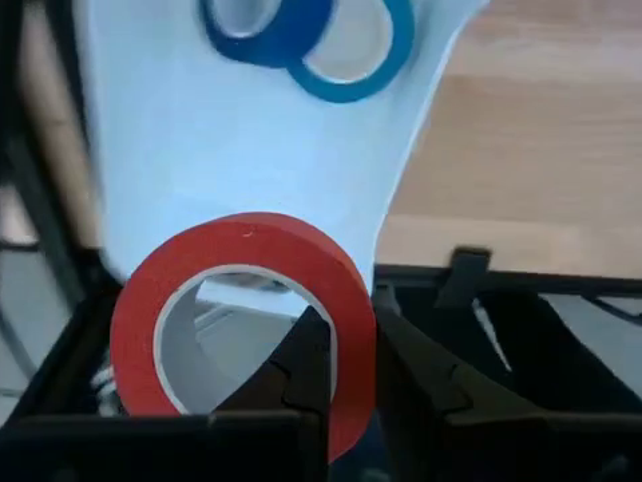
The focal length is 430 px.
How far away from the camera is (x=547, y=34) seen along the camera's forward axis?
9.09 inches

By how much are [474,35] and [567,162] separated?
0.340ft

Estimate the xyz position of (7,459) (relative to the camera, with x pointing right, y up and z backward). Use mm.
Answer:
(-26, -18, -35)

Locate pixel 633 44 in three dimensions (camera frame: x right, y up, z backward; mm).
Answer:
(164, 103, -232)

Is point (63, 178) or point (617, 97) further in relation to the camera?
point (63, 178)

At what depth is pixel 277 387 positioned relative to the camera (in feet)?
0.21

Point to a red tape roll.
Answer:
[242,322]

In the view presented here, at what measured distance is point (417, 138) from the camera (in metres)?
0.27

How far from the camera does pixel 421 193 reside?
0.971 ft

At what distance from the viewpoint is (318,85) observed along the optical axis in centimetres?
22.5

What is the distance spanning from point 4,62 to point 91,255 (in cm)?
17.1

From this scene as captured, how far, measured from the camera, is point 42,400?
8.59 inches

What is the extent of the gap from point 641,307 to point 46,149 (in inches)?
17.60

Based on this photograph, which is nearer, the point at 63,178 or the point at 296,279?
the point at 296,279

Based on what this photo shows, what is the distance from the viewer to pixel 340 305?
0.309 feet

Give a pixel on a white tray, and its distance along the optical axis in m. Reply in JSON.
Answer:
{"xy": [262, 147], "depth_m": 0.244}

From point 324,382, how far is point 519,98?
0.786 feet

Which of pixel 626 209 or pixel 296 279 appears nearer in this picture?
pixel 296 279

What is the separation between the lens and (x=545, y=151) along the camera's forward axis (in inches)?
10.71
